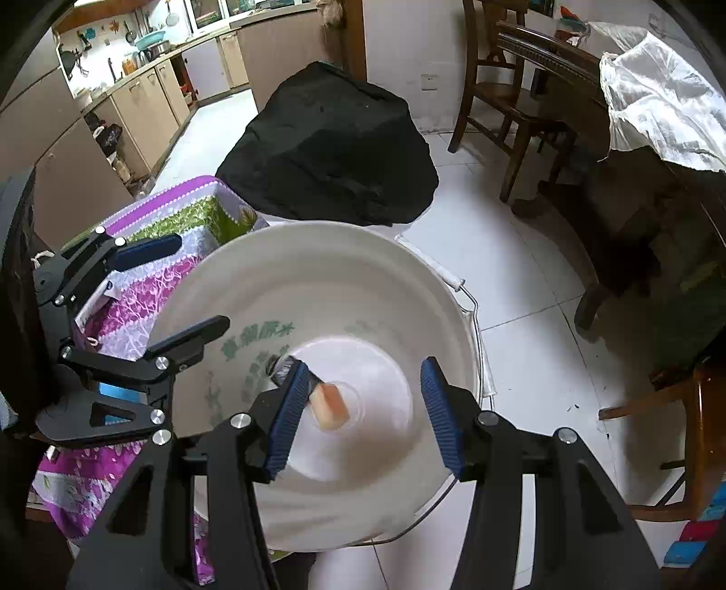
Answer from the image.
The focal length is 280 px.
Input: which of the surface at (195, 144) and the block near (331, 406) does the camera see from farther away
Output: the surface at (195, 144)
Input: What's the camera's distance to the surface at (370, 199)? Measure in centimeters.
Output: 92.1 centimeters
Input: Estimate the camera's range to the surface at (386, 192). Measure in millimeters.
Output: 939 millimeters
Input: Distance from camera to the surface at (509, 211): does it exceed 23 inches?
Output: yes
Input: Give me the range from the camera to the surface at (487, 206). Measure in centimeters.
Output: 101.3 centimeters
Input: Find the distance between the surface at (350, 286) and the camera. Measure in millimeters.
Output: 278 millimeters
